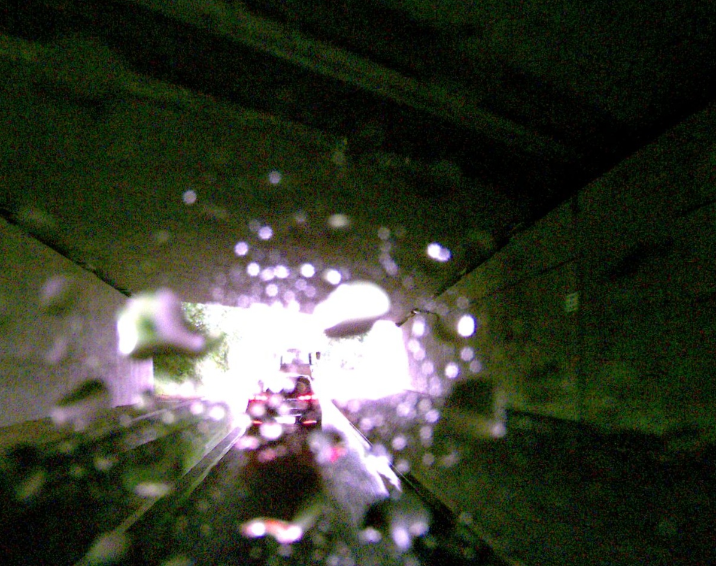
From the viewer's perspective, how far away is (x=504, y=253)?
62.4 ft

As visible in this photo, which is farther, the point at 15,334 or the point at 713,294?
the point at 15,334

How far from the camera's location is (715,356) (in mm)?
9769

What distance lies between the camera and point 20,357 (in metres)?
14.5

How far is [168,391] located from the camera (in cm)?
3225

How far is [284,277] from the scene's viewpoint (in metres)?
24.4

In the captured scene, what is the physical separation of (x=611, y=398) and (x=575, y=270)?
3.15 meters

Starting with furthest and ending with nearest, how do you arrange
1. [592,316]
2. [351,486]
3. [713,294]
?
1. [592,316]
2. [713,294]
3. [351,486]

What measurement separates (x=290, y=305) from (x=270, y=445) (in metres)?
19.9

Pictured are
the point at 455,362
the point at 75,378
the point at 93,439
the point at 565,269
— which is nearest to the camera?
the point at 93,439

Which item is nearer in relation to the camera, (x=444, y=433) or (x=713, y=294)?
(x=713, y=294)

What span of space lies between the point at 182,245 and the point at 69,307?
14.0ft

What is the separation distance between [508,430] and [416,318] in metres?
19.6

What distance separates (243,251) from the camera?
20175 mm

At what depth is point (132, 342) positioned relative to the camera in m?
25.2

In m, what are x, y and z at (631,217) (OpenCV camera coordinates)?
(5.09, -1.15, 12.22)

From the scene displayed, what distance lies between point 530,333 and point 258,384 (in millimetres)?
8399

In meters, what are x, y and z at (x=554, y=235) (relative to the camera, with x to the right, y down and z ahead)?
(4.70, -1.06, 15.52)

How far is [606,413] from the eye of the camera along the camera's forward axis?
12.8 meters

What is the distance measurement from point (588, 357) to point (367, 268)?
1100 cm

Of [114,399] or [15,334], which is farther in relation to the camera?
[114,399]

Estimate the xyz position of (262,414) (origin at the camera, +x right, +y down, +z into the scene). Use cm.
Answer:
(-208, 275, 1190)

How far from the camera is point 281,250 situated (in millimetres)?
20279
